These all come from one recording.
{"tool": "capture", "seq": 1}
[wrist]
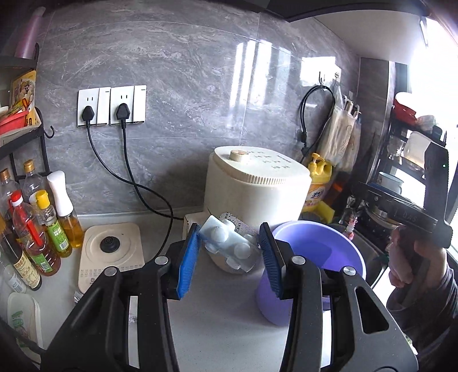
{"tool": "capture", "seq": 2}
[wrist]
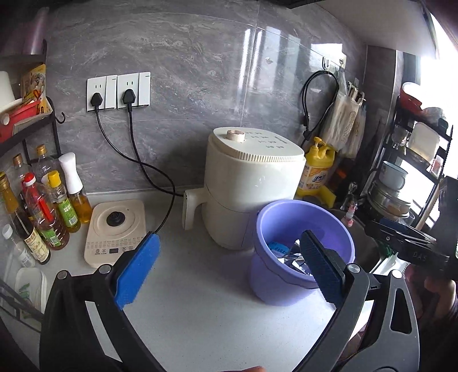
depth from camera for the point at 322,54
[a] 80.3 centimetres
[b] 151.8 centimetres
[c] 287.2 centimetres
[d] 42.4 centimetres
[d]
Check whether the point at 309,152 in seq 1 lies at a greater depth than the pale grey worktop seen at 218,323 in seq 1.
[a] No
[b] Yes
[b]
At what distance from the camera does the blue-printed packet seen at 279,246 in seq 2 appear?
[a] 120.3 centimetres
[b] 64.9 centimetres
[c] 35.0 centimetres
[c]
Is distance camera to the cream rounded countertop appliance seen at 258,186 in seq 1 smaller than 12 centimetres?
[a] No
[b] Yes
[a]
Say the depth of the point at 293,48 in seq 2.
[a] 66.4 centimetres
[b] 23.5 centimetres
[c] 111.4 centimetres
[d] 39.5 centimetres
[d]
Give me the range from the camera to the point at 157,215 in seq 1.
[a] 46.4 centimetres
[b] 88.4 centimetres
[a]
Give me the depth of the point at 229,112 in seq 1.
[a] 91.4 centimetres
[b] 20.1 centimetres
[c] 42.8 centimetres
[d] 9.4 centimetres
[c]
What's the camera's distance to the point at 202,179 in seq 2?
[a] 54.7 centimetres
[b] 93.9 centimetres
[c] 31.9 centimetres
[a]
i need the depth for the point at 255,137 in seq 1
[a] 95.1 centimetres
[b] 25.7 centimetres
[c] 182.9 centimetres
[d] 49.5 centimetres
[d]
